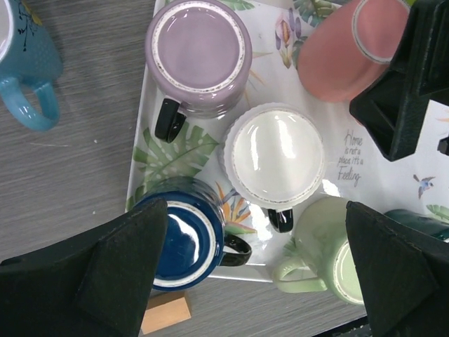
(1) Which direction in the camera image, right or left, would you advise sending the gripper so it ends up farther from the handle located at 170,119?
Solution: right
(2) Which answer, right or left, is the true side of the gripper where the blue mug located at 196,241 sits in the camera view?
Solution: left
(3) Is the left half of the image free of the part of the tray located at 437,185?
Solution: yes
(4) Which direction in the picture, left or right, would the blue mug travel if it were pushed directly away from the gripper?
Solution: left
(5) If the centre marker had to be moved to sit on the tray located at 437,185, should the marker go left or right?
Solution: right
